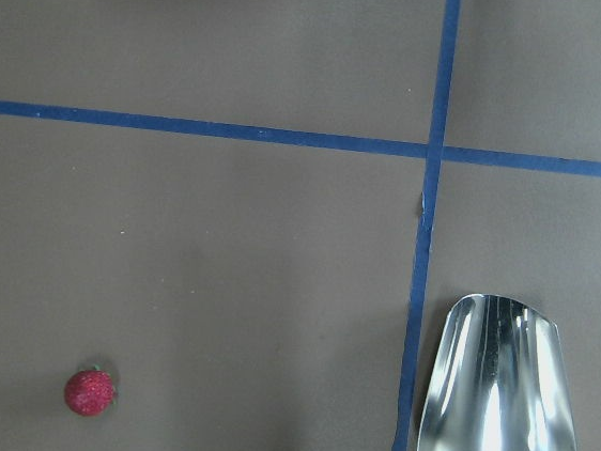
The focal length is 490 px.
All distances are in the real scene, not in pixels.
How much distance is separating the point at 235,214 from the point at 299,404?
14.2 centimetres

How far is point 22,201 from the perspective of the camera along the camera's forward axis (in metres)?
0.360

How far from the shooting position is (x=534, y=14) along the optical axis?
13.48 inches

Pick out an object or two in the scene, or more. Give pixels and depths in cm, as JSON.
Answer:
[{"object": "metal scoop", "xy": [498, 405], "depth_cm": 32.3}]

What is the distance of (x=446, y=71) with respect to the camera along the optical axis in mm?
345

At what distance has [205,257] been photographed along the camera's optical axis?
0.352m

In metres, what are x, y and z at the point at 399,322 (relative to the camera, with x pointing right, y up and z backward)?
(0.069, -0.068, -0.344)

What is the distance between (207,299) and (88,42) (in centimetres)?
20.6

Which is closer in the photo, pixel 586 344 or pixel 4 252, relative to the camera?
pixel 586 344

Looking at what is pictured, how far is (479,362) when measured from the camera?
328 millimetres

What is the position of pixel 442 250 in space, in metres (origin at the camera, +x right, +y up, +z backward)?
(0.099, -0.018, -0.343)

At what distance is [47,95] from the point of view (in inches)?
14.18

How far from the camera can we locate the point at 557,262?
339mm

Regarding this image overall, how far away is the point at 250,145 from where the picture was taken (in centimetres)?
35.2

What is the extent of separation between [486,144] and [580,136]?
64mm

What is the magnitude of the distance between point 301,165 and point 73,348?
0.694 ft
